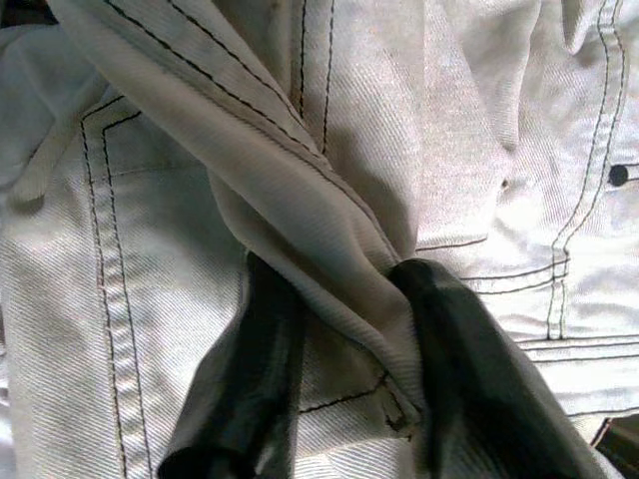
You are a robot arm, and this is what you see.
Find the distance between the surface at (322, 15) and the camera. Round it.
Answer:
about 3 in
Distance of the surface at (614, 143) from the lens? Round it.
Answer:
about 5 in
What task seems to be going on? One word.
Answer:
Grasping
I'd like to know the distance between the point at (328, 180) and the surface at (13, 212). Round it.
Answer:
about 3 in
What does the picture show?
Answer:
A black two-fingered gripper is pinching a fold of a pale denim garment with dark stitching.
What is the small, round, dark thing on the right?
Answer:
It looks like a button on the garment.
